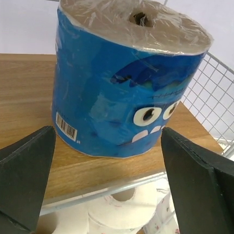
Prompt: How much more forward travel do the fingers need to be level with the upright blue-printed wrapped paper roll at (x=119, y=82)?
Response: 0.9 centimeters more.

